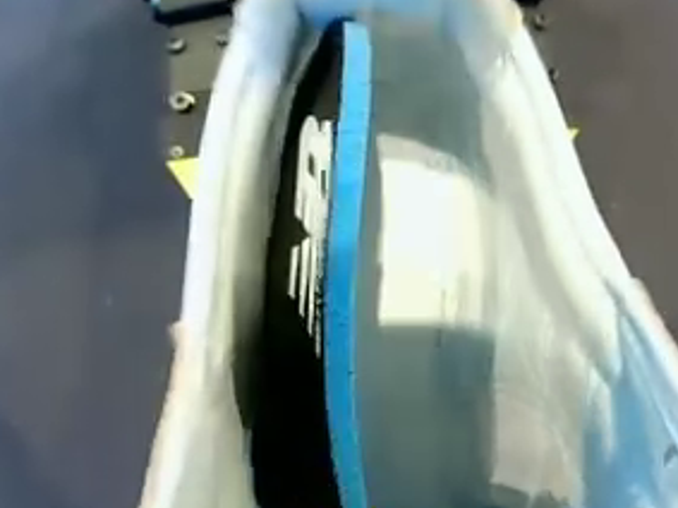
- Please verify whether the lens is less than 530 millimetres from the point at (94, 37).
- Yes.
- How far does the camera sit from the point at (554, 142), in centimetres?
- Around 10.2 centimetres.
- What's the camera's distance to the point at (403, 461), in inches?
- It's 5.8 inches away.
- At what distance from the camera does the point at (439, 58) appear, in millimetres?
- Maybe 110 millimetres.
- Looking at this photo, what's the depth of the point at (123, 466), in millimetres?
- The depth is 179 millimetres.
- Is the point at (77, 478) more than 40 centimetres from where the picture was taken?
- No.
